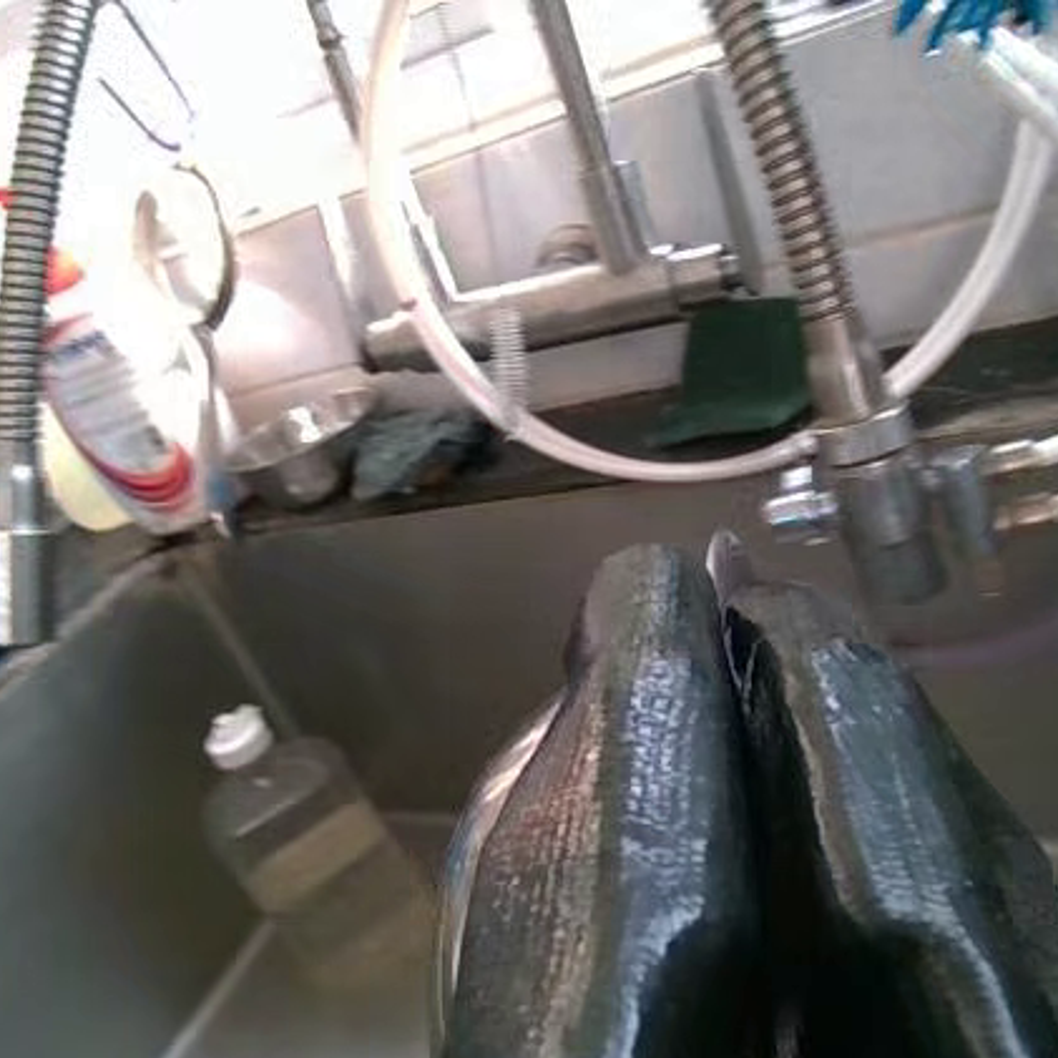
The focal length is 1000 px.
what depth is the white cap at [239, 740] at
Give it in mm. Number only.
490
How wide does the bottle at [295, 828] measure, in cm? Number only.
7.6
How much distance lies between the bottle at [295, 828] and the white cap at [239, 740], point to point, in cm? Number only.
5.6
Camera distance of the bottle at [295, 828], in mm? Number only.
510
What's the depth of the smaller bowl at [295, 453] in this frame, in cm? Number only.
51.0
